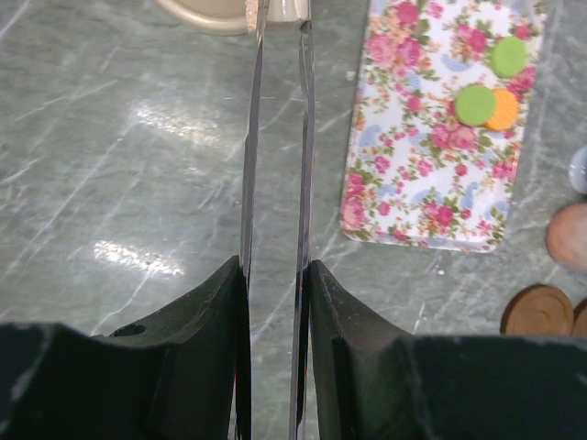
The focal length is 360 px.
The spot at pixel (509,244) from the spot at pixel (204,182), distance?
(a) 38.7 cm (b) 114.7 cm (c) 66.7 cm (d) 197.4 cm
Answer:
(a)
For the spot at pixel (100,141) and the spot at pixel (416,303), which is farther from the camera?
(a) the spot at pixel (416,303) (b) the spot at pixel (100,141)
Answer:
(a)
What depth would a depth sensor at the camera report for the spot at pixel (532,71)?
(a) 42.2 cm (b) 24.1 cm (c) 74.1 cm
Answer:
(a)
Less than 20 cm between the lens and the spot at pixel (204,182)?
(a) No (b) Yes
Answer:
(a)
